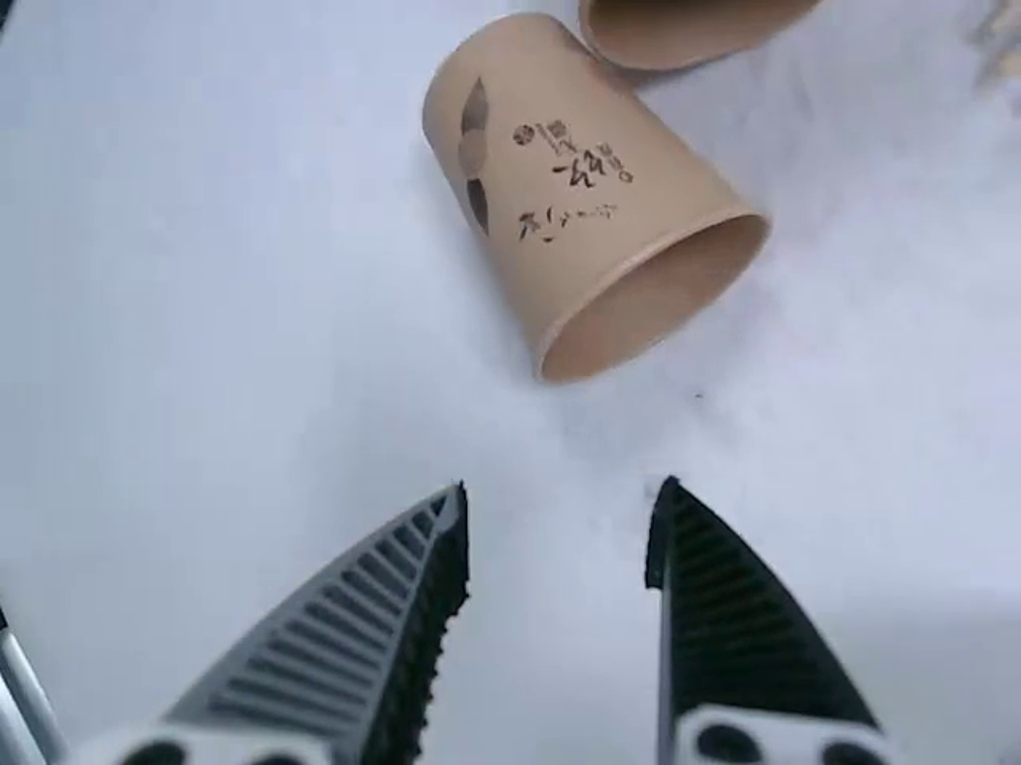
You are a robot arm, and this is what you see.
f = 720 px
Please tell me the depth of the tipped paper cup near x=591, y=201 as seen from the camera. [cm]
About 17.0 cm from the camera.

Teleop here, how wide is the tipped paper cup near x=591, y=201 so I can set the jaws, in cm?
I'd estimate 5.9 cm.

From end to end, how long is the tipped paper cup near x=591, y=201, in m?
0.103 m or so.

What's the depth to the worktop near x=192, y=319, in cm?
Roughly 34.4 cm from the viewpoint.

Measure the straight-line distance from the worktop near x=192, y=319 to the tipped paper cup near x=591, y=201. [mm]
Somewhere around 244 mm.

